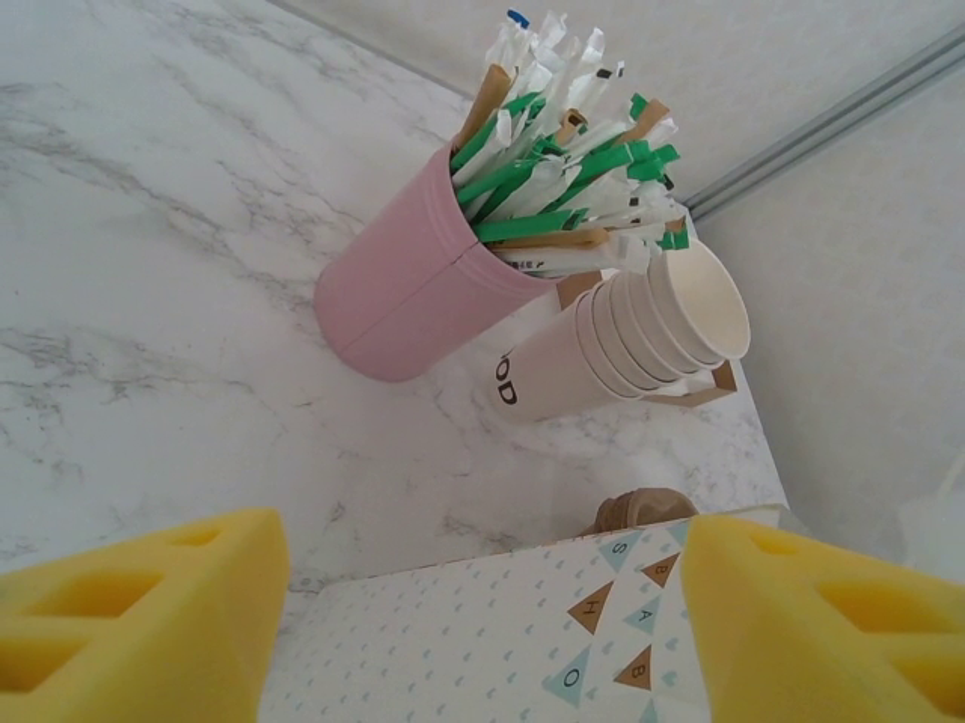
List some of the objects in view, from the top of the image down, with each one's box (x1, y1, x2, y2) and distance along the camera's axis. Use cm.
- pink metal bucket: [314, 146, 556, 381], 33.5 cm
- white paper cup: [647, 238, 749, 366], 37.0 cm
- brown cardboard holder: [558, 271, 737, 408], 59.1 cm
- white paper cup: [614, 273, 710, 375], 37.0 cm
- white paper cup: [600, 279, 682, 386], 37.4 cm
- white paper cup: [591, 282, 662, 392], 38.5 cm
- white paper cup: [573, 285, 644, 399], 39.8 cm
- white paper cup: [484, 304, 623, 422], 43.4 cm
- white patterned box: [261, 521, 710, 723], 16.0 cm

